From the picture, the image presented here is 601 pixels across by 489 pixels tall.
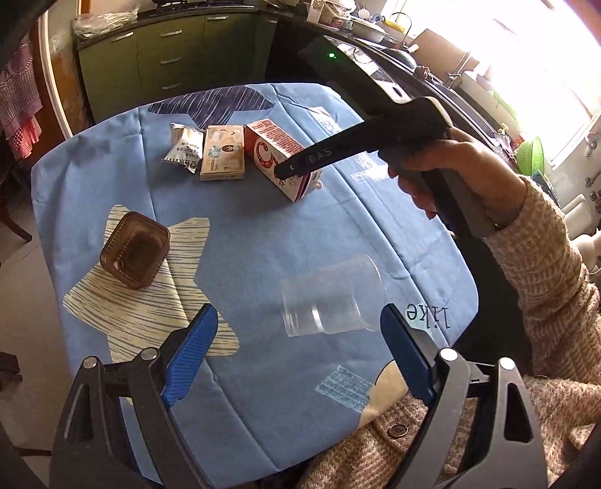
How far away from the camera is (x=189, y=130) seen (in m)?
0.268

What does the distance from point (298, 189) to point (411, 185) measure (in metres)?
0.132

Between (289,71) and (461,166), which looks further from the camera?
(289,71)

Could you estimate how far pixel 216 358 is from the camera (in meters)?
0.191

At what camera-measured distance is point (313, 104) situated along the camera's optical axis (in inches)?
16.10

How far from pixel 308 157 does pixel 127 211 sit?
22.8 centimetres

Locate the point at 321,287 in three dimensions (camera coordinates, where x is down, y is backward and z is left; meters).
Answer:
(0.045, -0.250, -0.025)

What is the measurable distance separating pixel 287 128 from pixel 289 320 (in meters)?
0.308

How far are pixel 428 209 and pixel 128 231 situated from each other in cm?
30.5

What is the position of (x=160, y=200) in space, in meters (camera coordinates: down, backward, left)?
(-0.058, -0.246, 0.171)

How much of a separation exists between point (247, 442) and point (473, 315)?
370 millimetres

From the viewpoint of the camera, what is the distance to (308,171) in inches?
7.14

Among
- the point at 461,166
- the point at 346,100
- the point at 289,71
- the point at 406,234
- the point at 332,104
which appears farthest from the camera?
the point at 289,71

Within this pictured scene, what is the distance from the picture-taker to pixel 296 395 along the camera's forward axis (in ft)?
0.632

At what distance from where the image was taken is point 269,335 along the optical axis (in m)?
0.214

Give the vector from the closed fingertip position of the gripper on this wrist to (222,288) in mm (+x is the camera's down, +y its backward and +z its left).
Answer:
(8, -93, 76)

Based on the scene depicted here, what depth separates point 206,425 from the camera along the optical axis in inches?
6.17

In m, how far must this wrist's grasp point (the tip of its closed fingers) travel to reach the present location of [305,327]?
0.108

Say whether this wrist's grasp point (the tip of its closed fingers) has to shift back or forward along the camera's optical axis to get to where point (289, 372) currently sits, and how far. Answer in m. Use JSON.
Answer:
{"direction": "forward", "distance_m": 0.072}

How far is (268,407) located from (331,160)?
22.4 cm

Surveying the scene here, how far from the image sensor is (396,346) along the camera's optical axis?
96mm

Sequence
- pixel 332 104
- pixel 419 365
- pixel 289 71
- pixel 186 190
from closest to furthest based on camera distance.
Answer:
pixel 419 365 → pixel 186 190 → pixel 332 104 → pixel 289 71

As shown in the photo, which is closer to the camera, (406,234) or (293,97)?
(406,234)

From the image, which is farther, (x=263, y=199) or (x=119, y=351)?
(x=263, y=199)

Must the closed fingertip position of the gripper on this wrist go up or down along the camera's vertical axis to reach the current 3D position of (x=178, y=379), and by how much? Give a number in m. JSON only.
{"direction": "down", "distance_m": 0.017}

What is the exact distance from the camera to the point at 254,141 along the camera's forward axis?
0.274 metres

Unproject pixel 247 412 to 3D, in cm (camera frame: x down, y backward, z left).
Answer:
(15.7, -17.4, 4.8)
